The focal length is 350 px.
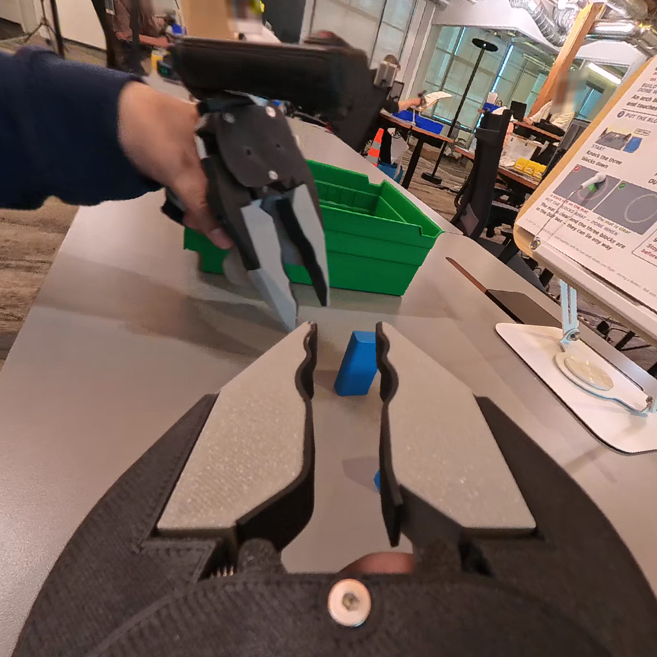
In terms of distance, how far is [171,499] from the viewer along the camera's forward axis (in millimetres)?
67

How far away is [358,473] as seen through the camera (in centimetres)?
24.6

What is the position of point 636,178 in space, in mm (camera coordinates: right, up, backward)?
(313, 150, -357)

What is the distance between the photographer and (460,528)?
59 mm

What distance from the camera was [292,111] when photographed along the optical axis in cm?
254.7

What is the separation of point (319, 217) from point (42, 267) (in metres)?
1.772

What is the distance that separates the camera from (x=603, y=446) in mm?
341

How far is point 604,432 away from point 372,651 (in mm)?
432

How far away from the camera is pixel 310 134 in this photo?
1477 millimetres

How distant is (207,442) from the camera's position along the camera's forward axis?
0.080 meters

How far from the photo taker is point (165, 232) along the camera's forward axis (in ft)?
1.564

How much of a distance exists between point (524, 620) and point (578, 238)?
44.4 cm

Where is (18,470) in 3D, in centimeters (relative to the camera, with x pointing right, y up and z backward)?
(-16.9, -7.9, -19.8)

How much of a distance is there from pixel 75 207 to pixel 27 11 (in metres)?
5.101

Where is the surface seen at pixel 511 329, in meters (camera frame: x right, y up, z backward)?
(0.266, -0.004, -0.503)

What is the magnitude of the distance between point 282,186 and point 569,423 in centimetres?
36.6

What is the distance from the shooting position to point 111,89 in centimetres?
25.9
